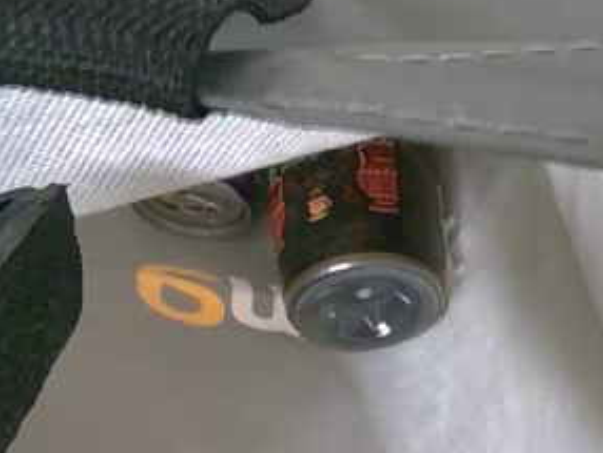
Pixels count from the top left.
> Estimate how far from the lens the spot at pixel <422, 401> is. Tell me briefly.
Relative to the camera, the spot at pixel <422, 401> sits at a depth of 33.8 centimeters.
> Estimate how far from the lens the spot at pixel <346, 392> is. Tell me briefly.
Relative to the camera, the spot at pixel <346, 392> sits at a depth of 35.5 centimeters.
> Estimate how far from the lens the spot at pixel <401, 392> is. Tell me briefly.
Relative to the camera, the spot at pixel <401, 392> sits at a depth of 34.4 centimeters.
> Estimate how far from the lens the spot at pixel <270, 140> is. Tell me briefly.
Relative to the camera, the spot at pixel <270, 140> sits at a depth of 14.7 centimeters.
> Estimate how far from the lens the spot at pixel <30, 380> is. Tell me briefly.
Relative to the camera, the spot at pixel <30, 380> sits at a depth of 10.8 centimeters.
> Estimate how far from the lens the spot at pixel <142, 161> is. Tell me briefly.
Relative to the camera, the spot at pixel <142, 161> sits at a depth of 15.1 centimeters.
